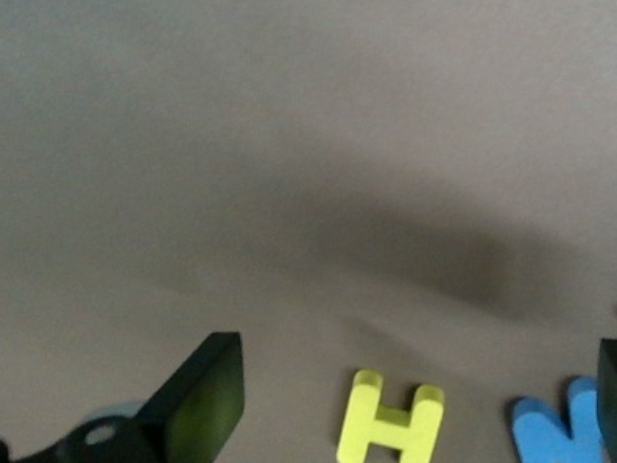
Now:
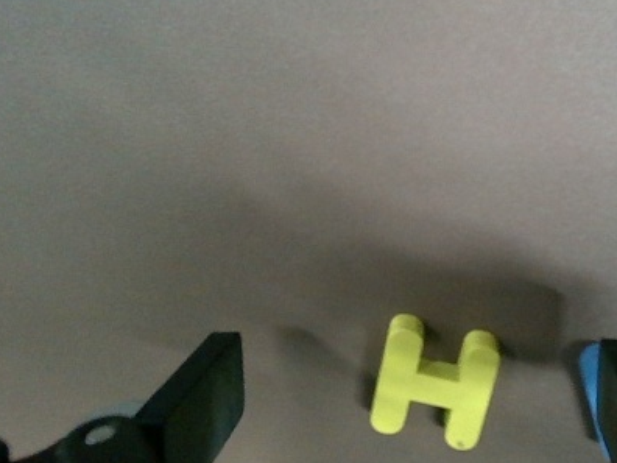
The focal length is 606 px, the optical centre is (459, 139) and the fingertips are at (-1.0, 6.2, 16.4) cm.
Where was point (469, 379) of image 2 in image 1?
[419, 426]
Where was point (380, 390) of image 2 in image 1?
[345, 431]
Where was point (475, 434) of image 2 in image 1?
out of view
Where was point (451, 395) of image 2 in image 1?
[403, 438]
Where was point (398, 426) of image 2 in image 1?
[358, 462]
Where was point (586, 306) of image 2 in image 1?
[518, 365]
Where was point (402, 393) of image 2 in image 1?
[363, 435]
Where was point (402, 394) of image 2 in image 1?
[363, 436]
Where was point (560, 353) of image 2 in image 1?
[496, 404]
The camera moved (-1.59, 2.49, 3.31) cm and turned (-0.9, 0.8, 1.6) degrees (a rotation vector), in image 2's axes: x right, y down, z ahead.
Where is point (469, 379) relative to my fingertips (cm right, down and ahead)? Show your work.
Match in image 1: (419, 426)
Lens distortion: small
Corrected for the turn = (419, 426) rotated by (0.9, -0.8, -1.6) degrees = (419, 416)
Disparity in x = 419 - 469 = -50 px
Pixels from centre = 419 - 459 = -40 px
Depth = (focal length · move right - pixels from centre · move ahead) / disparity = (606 · (-1.59) - (-40) · 3.31) / (-50) = (-963.54 - (-132.4)) / (-50) = -831.14 / (-50) = 16.6 cm
Right of the camera = (x - centre x) · depth / focal length = (469 - 459) · 16.6 / 606 = 0.3 cm
Down from the camera = (y - centre y) · depth / focal length = (379 - 139) · 16.6 / 606 = 6.6 cm
Offset = (right, down, depth) - fingertips = (0.3, 6.6, 16.6) - (-1.0, 6.2, 16.4) = (1.3, 0.4, 0.2) cm
Between the fingers? yes
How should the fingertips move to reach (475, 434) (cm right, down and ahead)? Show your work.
Match in image 1: out of view, so can't triangulate
Depth by eye ≈ 16.0 cm
Right of the camera = (x - centre x) · depth / focal length = (475 - 459) · 16.0 / 606 = 0.4 cm
Down from the camera = (y - centre y) · depth / focal length = (434 - 139) · 16.0 / 606 = 7.8 cm
Offset = (right, down, depth) - fingertips = (0.4, 7.8, 16.0) - (-1.0, 6.2, 16.4) = (1.4, 1.6, -0.4) cm
Between the fingers? maybe
